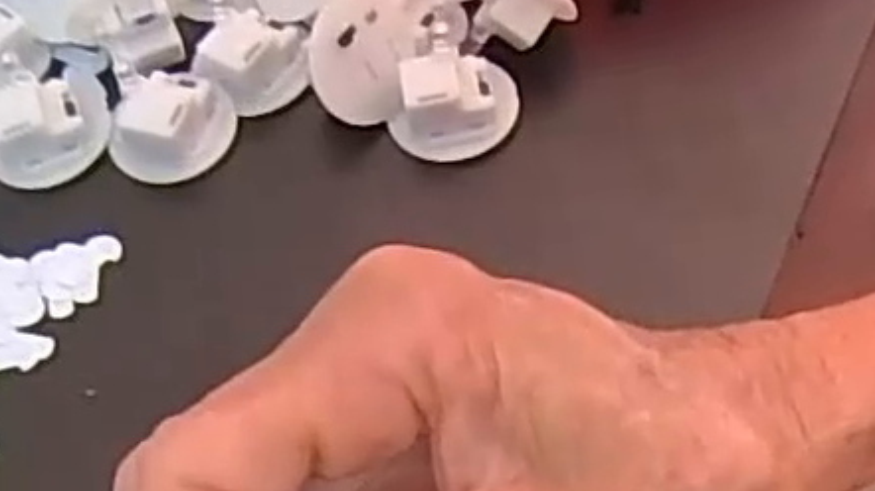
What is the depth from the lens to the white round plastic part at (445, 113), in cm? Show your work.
Edges: (388, 122), (517, 121)
Real size across the view ≈ 3.2 cm
Size in the image = √((517 - 388)² + (122 - 121)²) = 129 px
Focal length ≈ 1260 px
Distance = focal length · real size / size in the image = 1260 · 3.2 / 129 = 31.3 cm
